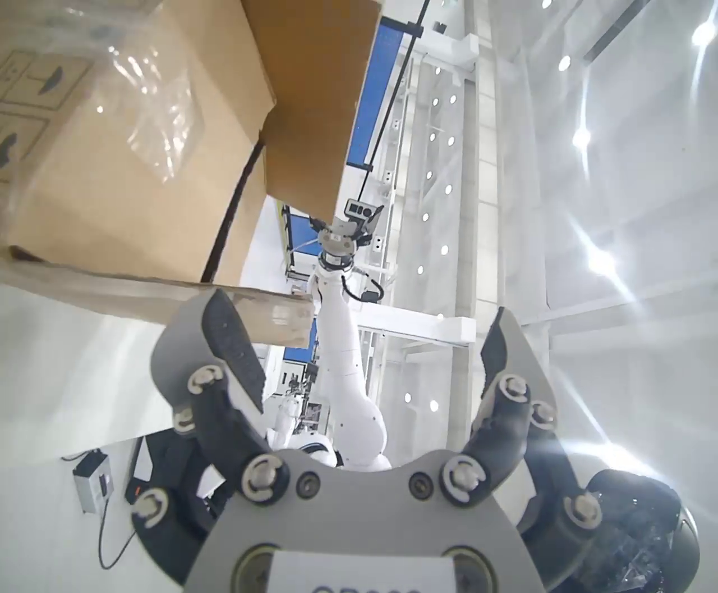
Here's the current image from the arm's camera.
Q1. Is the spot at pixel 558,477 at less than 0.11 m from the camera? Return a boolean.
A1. true

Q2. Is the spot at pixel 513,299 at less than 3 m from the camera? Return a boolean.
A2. false

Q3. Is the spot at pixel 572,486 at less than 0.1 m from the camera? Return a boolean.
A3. true

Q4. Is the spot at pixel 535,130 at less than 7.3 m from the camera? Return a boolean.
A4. true

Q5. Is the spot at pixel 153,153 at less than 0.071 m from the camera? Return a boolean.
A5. false

